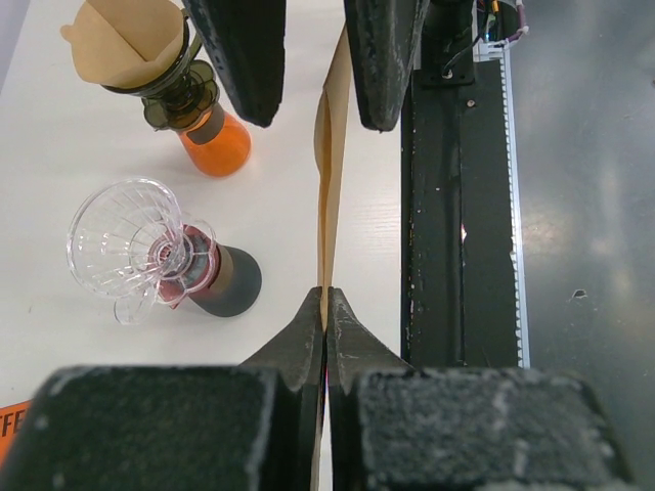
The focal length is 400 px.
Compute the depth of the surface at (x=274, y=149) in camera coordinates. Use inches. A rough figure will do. Around 22 inches.
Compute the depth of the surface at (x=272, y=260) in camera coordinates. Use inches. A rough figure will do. Around 21 inches.
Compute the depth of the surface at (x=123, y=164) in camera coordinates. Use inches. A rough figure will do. Around 24 inches.
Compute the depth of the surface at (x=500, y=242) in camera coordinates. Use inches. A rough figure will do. Around 19 inches.
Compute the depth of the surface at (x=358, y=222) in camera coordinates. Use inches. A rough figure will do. Around 20 inches.
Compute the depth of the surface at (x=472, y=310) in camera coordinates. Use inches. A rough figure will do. Around 18 inches.
